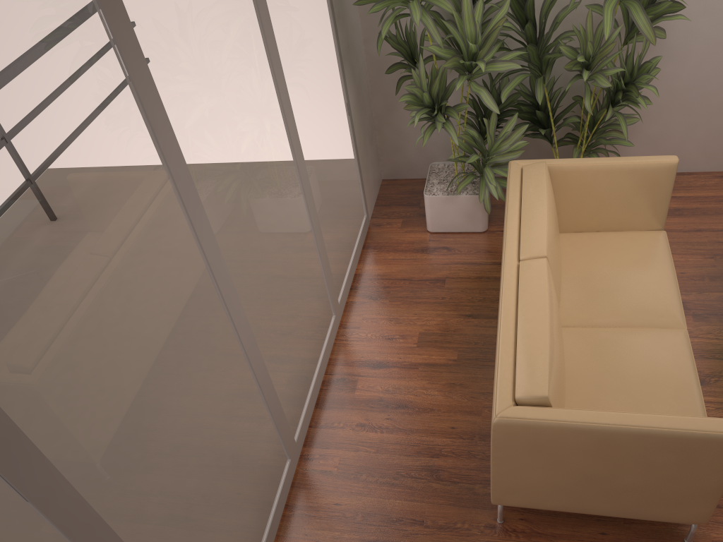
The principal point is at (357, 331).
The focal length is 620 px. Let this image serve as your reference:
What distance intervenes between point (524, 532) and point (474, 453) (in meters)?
0.47

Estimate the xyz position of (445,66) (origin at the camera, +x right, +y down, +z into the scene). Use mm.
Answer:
(463, -1389, 3267)

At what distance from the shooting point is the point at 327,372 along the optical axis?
3.64 meters

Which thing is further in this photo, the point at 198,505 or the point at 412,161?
the point at 412,161

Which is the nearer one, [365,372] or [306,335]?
[306,335]

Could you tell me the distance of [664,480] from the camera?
2.34 meters

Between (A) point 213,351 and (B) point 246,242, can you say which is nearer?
(A) point 213,351

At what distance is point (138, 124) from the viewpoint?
179 centimetres

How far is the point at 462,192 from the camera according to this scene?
420cm

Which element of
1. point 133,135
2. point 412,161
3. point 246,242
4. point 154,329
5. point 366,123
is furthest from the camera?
point 412,161

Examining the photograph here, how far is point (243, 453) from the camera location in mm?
2568

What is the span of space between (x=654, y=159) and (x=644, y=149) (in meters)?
1.28

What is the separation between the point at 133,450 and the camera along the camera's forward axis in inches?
71.7

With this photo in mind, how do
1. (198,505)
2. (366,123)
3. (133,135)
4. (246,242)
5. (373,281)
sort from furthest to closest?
(366,123), (373,281), (246,242), (198,505), (133,135)

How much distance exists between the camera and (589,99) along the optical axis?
3371 millimetres

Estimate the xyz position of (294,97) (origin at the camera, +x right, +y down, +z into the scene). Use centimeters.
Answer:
(-30, -113, 299)

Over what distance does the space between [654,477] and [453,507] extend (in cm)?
93

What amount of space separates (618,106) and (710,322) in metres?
1.34

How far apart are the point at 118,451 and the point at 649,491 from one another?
194 cm

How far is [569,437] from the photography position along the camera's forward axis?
7.44 feet

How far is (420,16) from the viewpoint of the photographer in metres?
3.21

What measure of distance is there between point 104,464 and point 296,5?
2333 millimetres

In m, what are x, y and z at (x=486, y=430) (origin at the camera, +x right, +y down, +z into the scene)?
(0.66, 0.51, 3.20)
